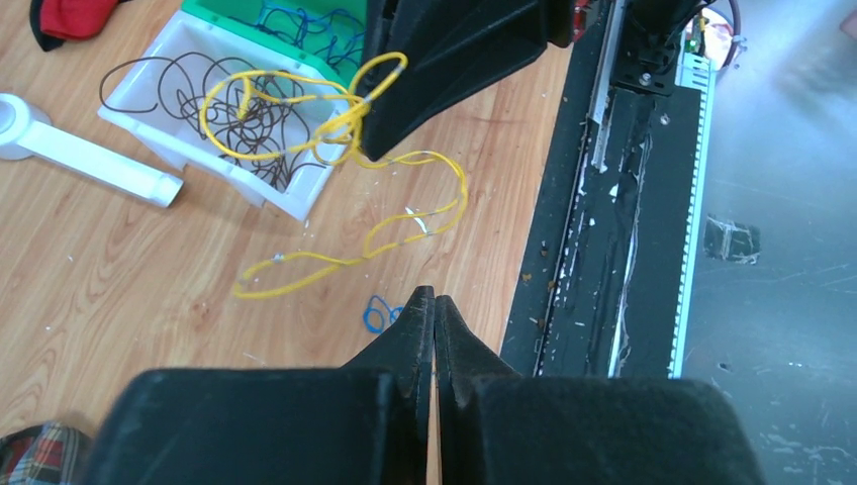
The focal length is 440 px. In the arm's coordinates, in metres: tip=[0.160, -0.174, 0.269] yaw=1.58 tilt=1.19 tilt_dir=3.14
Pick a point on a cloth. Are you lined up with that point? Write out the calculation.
Cloth: at (42, 452)
Going straight down, the gripper lands at: (429, 355)
Error right in the picture ≈ -0.296 m
Error up in the picture ≈ -0.082 m
Picture right, in the arm's axes = (cos(yaw), sin(yaw)) = (cos(1.58), sin(1.58)) = (-0.009, 1.000)
Picture up, in the arm's axes = (-sin(yaw), cos(yaw)) = (-1.000, -0.009)
Move = error right * picture right + error up * picture up = -0.296 * (-0.009, 1.000) + (-0.082) * (-1.000, -0.009) = (0.085, -0.295) m
New position = tip + move = (0.160, -0.174) + (0.085, -0.295) = (0.245, -0.469) m
Length of the move = sqrt(0.085^2 + (-0.295)^2) = 0.307 m
Lined up (within 0.02 m)? 0.307 >= 0.02, so no
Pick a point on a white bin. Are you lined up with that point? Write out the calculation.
White bin: at (188, 34)
Going straight down, the gripper lands at: (429, 355)
Error right in the picture ≈ -0.226 m
Error up in the picture ≈ 0.273 m
Picture right, in the arm's axes = (cos(yaw), sin(yaw)) = (cos(1.58), sin(1.58)) = (-0.009, 1.000)
Picture up, in the arm's axes = (-sin(yaw), cos(yaw)) = (-1.000, -0.009)
Move = error right * picture right + error up * picture up = -0.226 * (-0.009, 1.000) + 0.273 * (-1.000, -0.009) = (-0.271, -0.228) m
New position = tip + move = (0.160, -0.174) + (-0.271, -0.228) = (-0.111, -0.402) m
Length of the move = sqrt((-0.271)^2 + (-0.228)^2) = 0.354 m
Lined up (within 0.02 m)? 0.354 >= 0.02, so no
